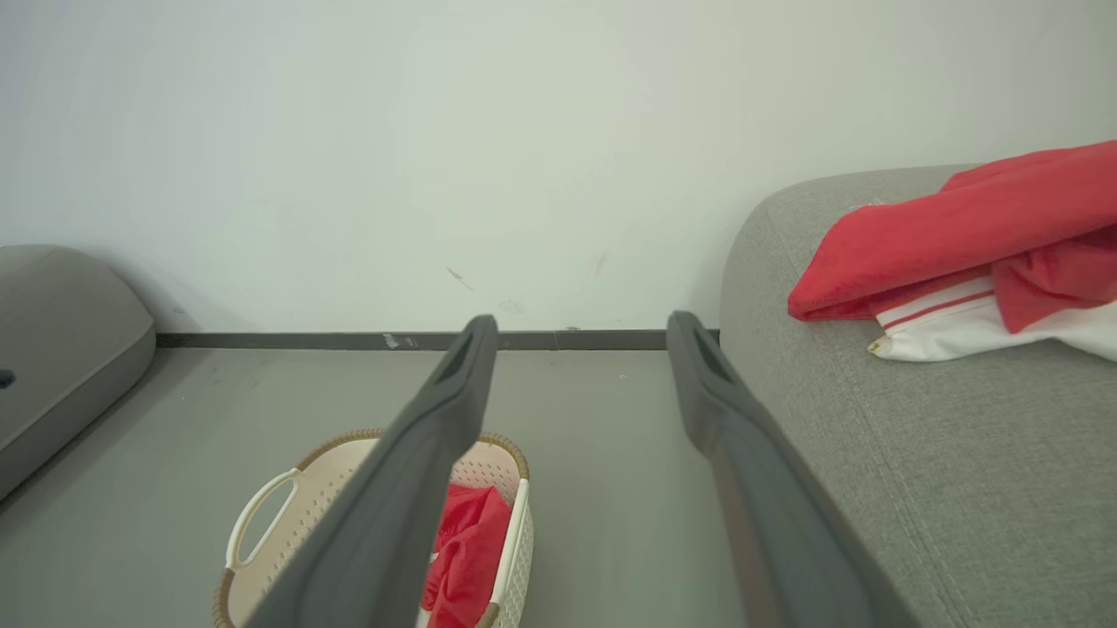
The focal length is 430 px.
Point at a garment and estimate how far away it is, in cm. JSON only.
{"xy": [1002, 241], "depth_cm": 19.8}
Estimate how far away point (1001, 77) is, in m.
0.433
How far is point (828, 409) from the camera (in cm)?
27.2
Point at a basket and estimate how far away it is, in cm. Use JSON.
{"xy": [490, 465], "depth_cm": 50.8}
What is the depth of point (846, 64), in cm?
45.9
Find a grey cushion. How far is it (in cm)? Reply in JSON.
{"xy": [960, 450], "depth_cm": 20.4}
